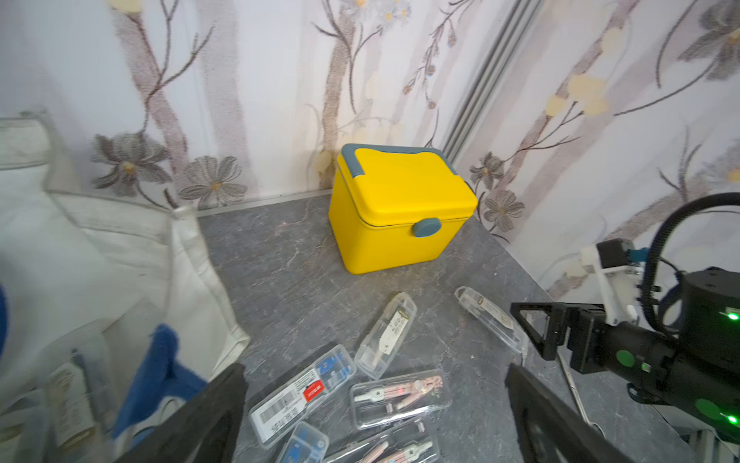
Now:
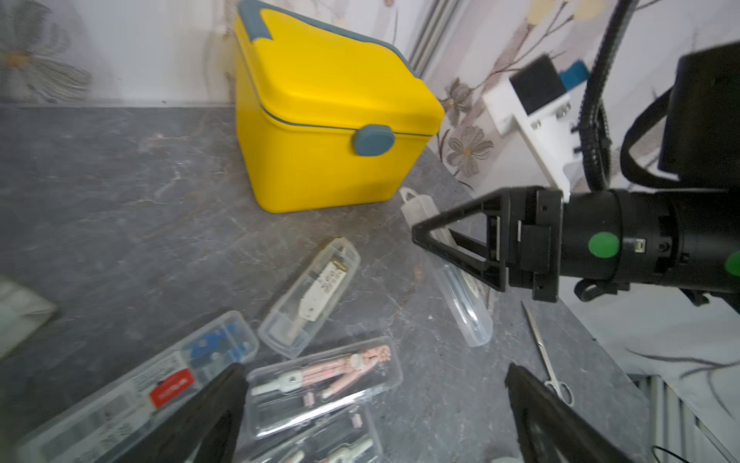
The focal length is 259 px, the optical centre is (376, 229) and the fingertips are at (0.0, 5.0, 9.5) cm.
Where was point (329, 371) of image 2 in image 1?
[401, 390]
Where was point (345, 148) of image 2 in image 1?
[407, 233]
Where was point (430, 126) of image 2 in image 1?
[467, 212]
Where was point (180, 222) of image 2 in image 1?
[302, 283]
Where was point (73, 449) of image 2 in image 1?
[273, 418]
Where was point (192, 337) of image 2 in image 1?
[320, 360]
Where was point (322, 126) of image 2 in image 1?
[395, 224]
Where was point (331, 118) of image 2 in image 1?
[400, 219]
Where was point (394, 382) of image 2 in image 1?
[446, 404]
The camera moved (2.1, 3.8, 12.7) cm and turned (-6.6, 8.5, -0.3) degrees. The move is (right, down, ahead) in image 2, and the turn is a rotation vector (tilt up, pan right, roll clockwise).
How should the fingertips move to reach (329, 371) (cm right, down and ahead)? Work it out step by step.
Same point in image 1: (401, 390)
Lens distortion: small
Without the rotation = (401, 390) rotated by (6.6, -8.5, 0.3) degrees = (361, 351)
Disparity in x = 361 - 329 = 32 px
Pixels from centre = 361 - 376 = -15 px
Depth = (focal length · move right - pixels from centre · move ahead) / disparity = (259 · 2.1 - (-15) · 12.7) / 32 = (543.9 - (-190.5)) / 32 = 734.4 / 32 = 22.9 cm
Right of the camera ≈ -4.2 cm
Down from the camera ≈ 11.8 cm
From the fingertips = (right, down, depth) - fingertips = (-4.2, 11.8, 22.9) - (0.0, 5.0, 9.5) = (-4.2, 6.8, 13.4) cm
Between the fingers? no
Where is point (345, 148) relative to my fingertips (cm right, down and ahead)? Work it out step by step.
Same point in image 1: (407, 233)
Lens distortion: small, but non-square pixels can throw off triangulation
Estimated depth ≈ 26.6 cm
Right of the camera ≈ -3.1 cm
Down from the camera ≈ -7.8 cm
From the fingertips = (right, down, depth) - fingertips = (-3.1, -7.8, 26.6) - (0.0, 5.0, 9.5) = (-3.1, -12.8, 17.1) cm
Between the fingers? no
